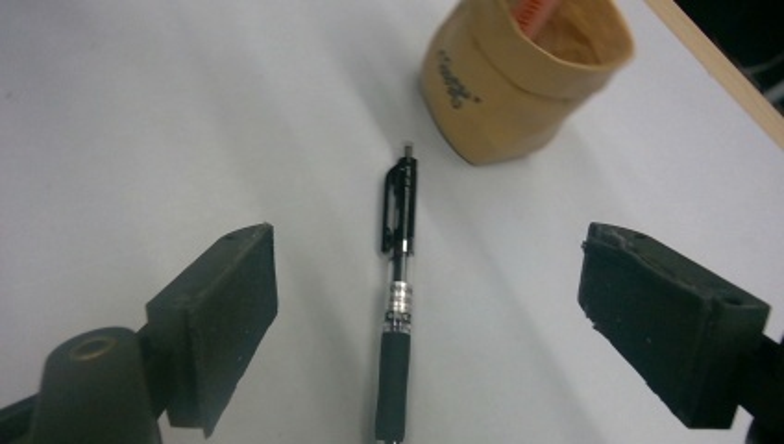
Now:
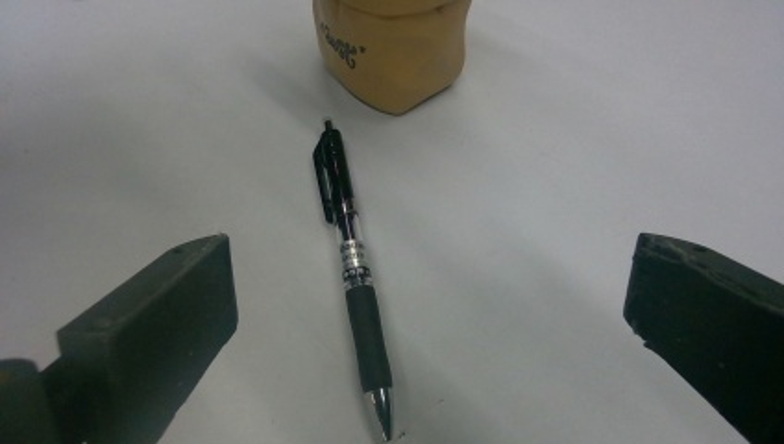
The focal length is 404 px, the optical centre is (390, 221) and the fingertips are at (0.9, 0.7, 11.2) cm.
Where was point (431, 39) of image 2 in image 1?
[541, 120]
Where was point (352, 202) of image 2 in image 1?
[411, 242]
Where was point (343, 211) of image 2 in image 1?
[401, 249]
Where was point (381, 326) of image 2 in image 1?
[407, 376]
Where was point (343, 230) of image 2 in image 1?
[396, 267]
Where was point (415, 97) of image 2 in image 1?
[496, 155]
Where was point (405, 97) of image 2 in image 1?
[489, 153]
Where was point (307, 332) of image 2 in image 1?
[335, 356]
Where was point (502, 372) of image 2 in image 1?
out of view
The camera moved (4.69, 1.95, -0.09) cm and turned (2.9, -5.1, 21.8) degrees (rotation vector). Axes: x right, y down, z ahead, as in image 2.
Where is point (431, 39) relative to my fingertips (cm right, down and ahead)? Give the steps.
In image 1: (541, 120)
Lens distortion: small
Without the rotation = (541, 120) rotated by (-2.9, 5.1, -21.8) degrees = (534, 82)
Disparity in x = 534 - 431 = 103 px
Pixels from centre = 534 - 390 = 144 px
Depth = (focal length × move right - pixels from centre × move ahead) / disparity = (404 × 4.69 - 144 × (-0.09)) / 103 = (1894.76 - (-12.96)) / 103 = 1907.72 / 103 = 18.5 cm
Right of the camera = (x - centre x) × depth / focal length = (431 - 390) × 18.5 / 404 = 1.9 cm
Down from the camera = (y - centre y) × depth / focal length = (39 - 221) × 18.5 / 404 = -8.3 cm
From the fingertips = (right, down, depth) - fingertips = (1.9, -8.3, 18.5) - (0.9, 0.7, 11.2) = (1.0, -9.0, 7.3) cm
Between the fingers? no
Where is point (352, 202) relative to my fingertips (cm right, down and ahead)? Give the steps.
In image 1: (411, 242)
Lens distortion: small
Without the rotation = (411, 242) rotated by (-2.9, 5.1, -21.8) degrees = (457, 246)
Disparity in x = 457 - 352 = 105 px
Pixels from centre = 457 - 390 = 67 px
Depth = (focal length × move right - pixels from centre × move ahead) / disparity = (404 × 4.69 - 67 × (-0.09)) / 105 = (1894.76 - (-6.03)) / 105 = 1900.79 / 105 = 18.1 cm
Right of the camera = (x - centre x) × depth / focal length = (352 - 390) × 18.1 / 404 = -1.7 cm
Down from the camera = (y - centre y) × depth / focal length = (202 - 221) × 18.1 / 404 = -0.9 cm
From the fingertips = (right, down, depth) - fingertips = (-1.7, -0.9, 18.1) - (0.9, 0.7, 11.2) = (-2.6, -1.6, 6.9) cm
Between the fingers? no
